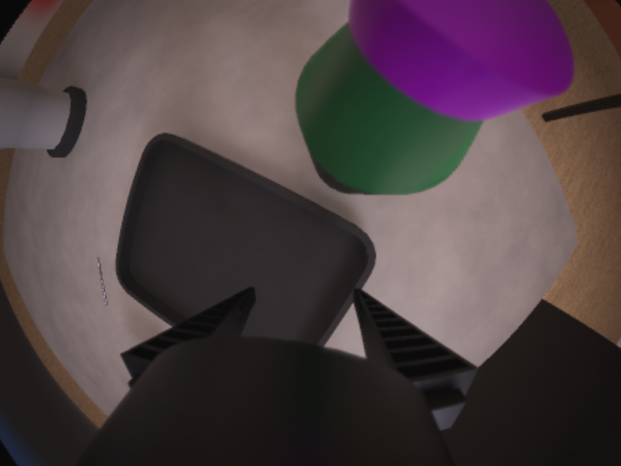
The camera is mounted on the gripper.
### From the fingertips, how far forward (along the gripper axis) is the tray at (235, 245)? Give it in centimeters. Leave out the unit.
4.3

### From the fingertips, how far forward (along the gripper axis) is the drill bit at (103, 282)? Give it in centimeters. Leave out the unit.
4.5

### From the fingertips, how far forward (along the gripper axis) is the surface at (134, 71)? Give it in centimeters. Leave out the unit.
5.3

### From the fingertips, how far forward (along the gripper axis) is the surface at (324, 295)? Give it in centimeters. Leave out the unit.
4.1

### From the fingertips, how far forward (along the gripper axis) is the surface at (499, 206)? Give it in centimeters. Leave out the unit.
4.4

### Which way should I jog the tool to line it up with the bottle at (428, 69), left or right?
right

